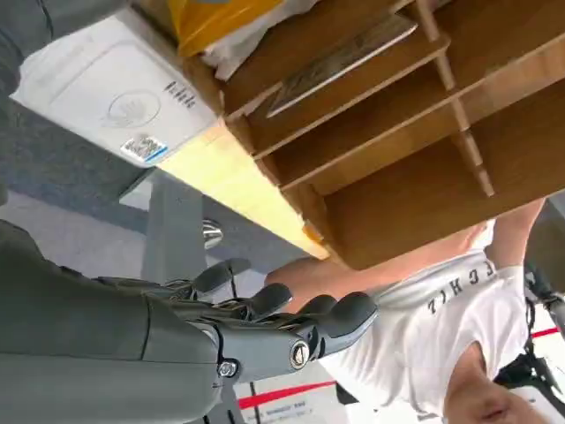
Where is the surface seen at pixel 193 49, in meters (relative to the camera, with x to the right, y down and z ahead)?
(-0.042, -0.077, 0.178)

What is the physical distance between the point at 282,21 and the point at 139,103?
101 millimetres

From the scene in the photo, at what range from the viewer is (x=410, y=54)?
0.574ft

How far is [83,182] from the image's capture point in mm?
1452

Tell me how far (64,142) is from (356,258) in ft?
4.249

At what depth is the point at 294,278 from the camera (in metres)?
0.624

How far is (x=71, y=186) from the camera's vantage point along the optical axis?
145.6 cm

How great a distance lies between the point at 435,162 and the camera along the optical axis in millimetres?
266

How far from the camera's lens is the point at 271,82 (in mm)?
183

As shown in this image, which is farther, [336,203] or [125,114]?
[336,203]

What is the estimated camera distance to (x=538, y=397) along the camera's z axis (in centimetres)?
148.0

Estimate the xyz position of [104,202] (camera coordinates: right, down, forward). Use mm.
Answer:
(-764, -40, 1597)

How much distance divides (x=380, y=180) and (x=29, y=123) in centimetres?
125.3

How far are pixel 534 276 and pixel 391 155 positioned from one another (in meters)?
1.856

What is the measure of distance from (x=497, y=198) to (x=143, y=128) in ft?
0.750

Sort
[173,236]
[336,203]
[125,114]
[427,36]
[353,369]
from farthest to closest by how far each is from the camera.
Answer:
[173,236], [353,369], [336,203], [125,114], [427,36]

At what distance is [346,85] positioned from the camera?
0.609 ft

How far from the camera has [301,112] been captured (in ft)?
0.637

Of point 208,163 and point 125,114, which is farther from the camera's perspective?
point 208,163

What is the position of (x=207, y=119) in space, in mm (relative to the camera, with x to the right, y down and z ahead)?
(-52, -64, 261)

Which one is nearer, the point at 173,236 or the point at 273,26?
the point at 273,26

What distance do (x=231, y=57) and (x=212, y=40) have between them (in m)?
0.015

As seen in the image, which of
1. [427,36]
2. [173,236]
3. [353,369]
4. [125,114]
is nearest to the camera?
[427,36]
